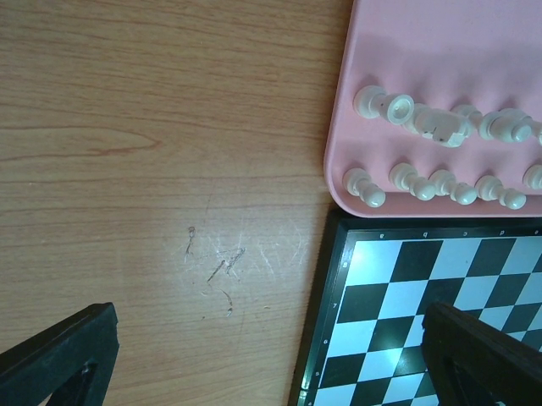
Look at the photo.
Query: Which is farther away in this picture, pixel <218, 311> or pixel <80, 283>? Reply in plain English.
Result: Measured from the camera, the farther of pixel <218, 311> and pixel <80, 283> is pixel <218, 311>.
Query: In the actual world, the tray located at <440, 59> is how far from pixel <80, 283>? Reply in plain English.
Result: The direct distance between the tray located at <440, 59> and pixel <80, 283> works out to 9.1 inches.
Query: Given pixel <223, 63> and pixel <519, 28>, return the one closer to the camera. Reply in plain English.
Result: Comparing pixel <223, 63> with pixel <519, 28>, the nearer to the camera is pixel <223, 63>.
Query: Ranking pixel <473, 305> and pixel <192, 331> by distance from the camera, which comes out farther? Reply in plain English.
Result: Between pixel <473, 305> and pixel <192, 331>, the one lying at greater depth is pixel <473, 305>.
